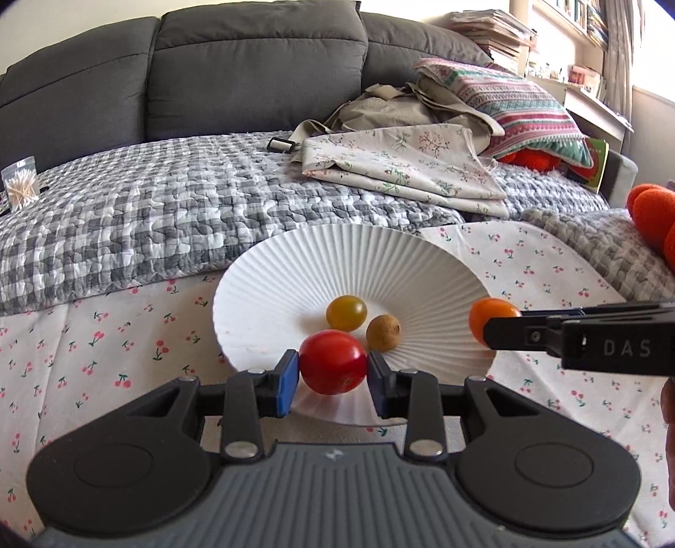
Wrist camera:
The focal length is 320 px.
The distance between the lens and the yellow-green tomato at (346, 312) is 23.7 cm.
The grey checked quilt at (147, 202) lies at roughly 30.4 cm from the camera.
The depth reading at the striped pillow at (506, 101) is 51.0 cm.
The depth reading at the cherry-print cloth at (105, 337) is 22.5 cm.
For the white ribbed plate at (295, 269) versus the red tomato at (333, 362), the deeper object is the white ribbed plate.
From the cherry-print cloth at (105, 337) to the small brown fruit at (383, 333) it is 24.0 cm.
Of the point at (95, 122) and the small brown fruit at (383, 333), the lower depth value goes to the small brown fruit at (383, 333).
